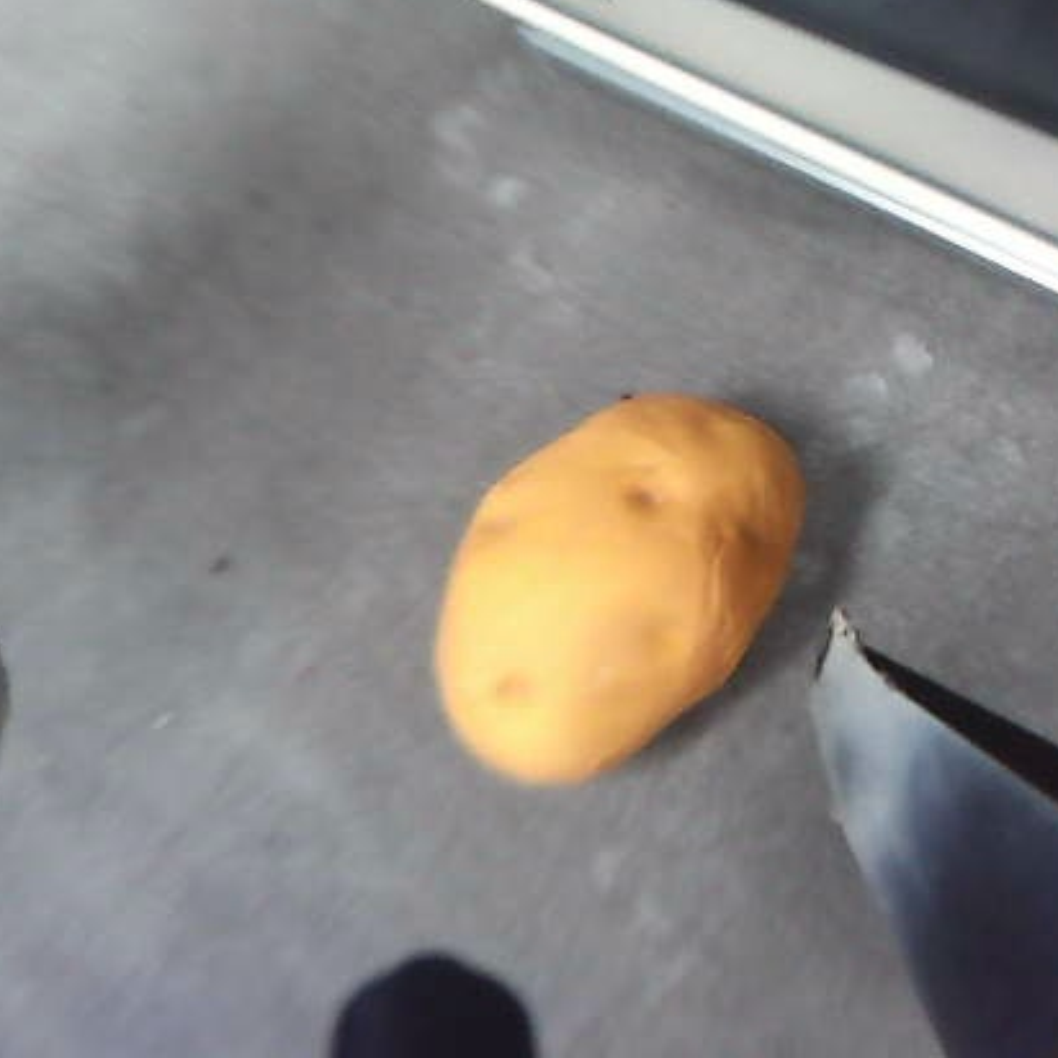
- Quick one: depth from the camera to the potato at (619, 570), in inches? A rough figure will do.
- 9 in.
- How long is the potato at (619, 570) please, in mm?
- 94 mm.
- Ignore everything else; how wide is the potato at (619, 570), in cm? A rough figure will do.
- 6 cm.
